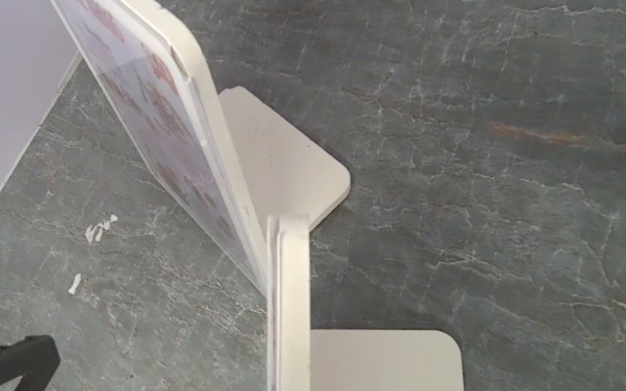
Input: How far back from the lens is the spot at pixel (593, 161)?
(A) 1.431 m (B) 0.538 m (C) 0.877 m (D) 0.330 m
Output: (D) 0.330 m
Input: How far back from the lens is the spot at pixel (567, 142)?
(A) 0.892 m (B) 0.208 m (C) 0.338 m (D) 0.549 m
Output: (C) 0.338 m
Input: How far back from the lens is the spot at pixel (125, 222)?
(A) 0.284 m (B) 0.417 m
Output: (B) 0.417 m
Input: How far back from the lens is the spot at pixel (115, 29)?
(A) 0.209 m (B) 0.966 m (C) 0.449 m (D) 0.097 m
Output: (A) 0.209 m
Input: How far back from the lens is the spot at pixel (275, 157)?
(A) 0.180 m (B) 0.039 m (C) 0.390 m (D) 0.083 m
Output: (C) 0.390 m
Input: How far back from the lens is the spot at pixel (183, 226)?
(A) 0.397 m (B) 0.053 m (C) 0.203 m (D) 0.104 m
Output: (A) 0.397 m
